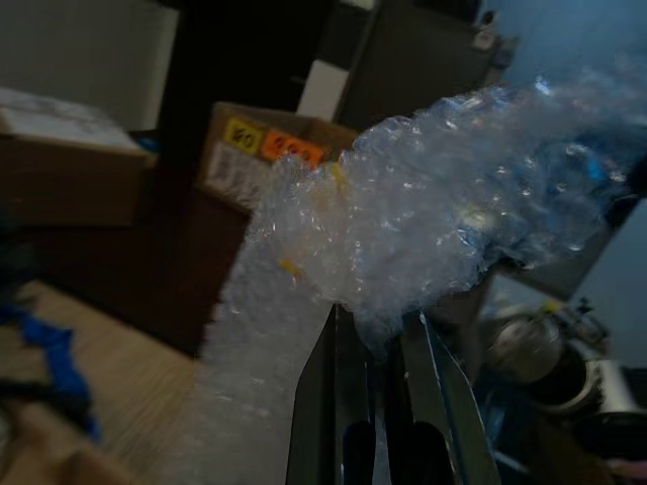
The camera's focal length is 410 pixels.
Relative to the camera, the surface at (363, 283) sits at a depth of 8.8 cm.
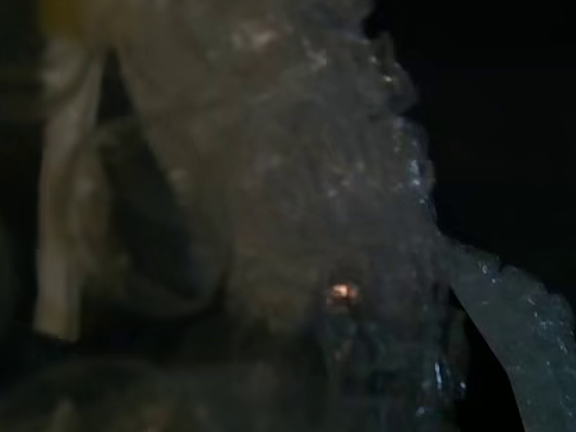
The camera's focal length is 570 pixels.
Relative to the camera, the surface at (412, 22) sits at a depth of 56.8 cm.
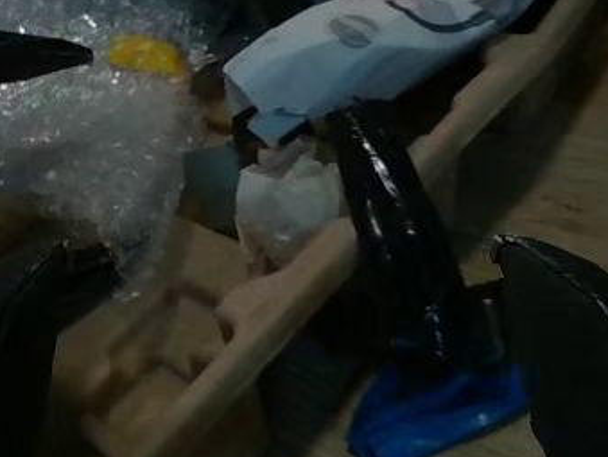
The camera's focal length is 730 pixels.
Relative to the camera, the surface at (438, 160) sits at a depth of 21.6 cm.
